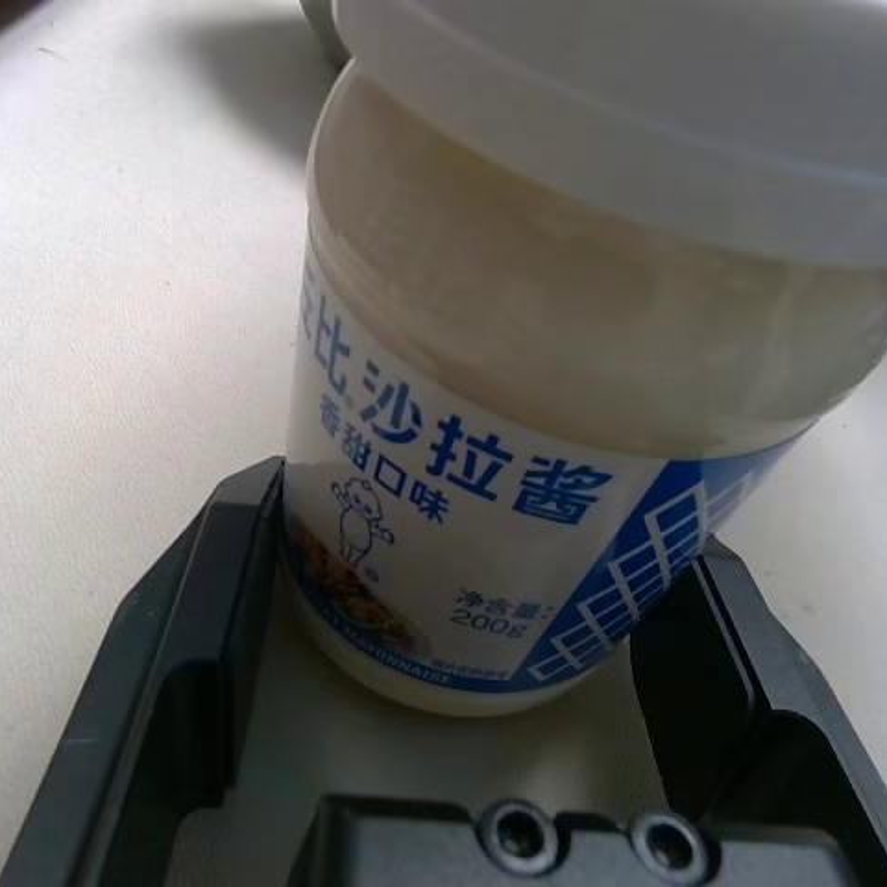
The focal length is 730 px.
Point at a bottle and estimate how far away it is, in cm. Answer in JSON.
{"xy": [612, 346], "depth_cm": 5.4}
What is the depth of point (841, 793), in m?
0.064
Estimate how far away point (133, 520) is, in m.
0.109
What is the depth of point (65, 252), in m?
0.146
